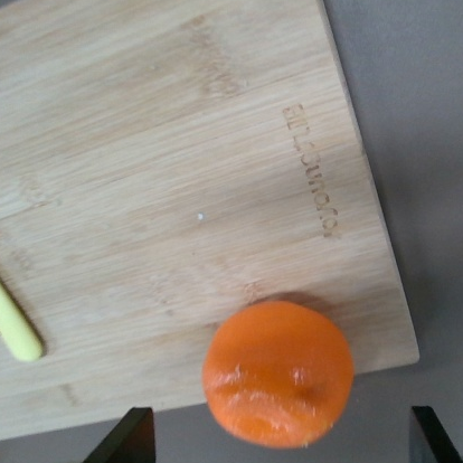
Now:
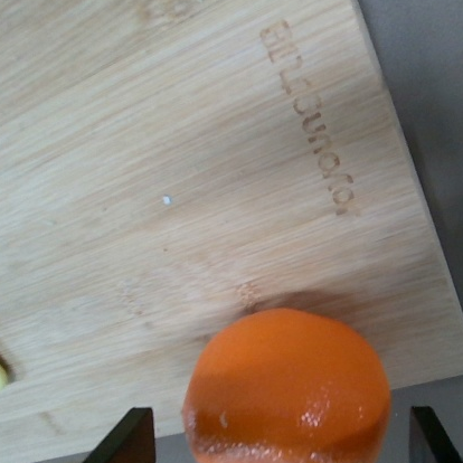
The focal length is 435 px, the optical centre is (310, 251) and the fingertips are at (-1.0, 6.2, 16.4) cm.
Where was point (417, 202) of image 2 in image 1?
[381, 232]
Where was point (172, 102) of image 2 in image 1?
[216, 148]
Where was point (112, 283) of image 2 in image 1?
[146, 276]
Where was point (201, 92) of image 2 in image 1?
[237, 143]
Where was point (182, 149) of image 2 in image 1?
[218, 181]
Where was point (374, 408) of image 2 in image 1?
[343, 378]
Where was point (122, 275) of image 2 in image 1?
[155, 271]
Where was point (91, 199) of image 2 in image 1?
[142, 211]
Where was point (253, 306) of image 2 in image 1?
[255, 302]
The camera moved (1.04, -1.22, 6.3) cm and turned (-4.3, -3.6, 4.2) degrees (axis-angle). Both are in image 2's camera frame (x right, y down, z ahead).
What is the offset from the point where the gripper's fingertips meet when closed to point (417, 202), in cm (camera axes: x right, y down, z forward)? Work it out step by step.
Same point in image 1: (381, 232)
Lens distortion: small
Corrected for the turn = (381, 232) rotated by (4.3, 3.6, -4.2) degrees = (407, 192)
Shift in x = 407 - 417 = -10 px
Pixels from centre = 407 - 310 = 97 px
Depth = (focal length * move right - pixels from centre * move ahead) / shift = (435 * 1.04 - 97 * 6.3) / (-10) = (452.4 - 611.1) / (-10) = -158.7 / (-10) = 15.9 cm
Right of the camera = (x - centre x) * depth / focal length = (417 - 310) * 15.9 / 435 = 3.9 cm
Down from the camera = (y - centre y) * depth / focal length = (202 - 251) * 15.9 / 435 = -1.8 cm
From the fingertips = (right, down, depth) - fingertips = (3.9, -1.8, 15.9) - (-1.0, 6.2, 16.4) = (4.9, -8.0, -0.5) cm
Between the fingers? no
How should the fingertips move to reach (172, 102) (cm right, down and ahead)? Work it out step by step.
Same point in image 1: (216, 148)
Lens distortion: small
Corrected for the turn = (216, 148) rotated by (4.3, 3.6, -4.2) degrees = (234, 121)
Shift in x = 234 - 172 = 62 px
Pixels from centre = 234 - 310 = -76 px
Depth = (focal length * move right - pixels from centre * move ahead) / shift = (435 * 1.04 - (-76) * 6.3) / 62 = (452.4 - (-478.8)) / 62 = 931.2 / 62 = 15.0 cm
Right of the camera = (x - centre x) * depth / focal length = (172 - 310) * 15.0 / 435 = -4.8 cm
Down from the camera = (y - centre y) * depth / focal length = (102 - 251) * 15.0 / 435 = -5.1 cm
From the fingertips = (right, down, depth) - fingertips = (-4.8, -5.1, 15.0) - (-1.0, 6.2, 16.4) = (-3.8, -11.3, -1.4) cm
Between the fingers? no
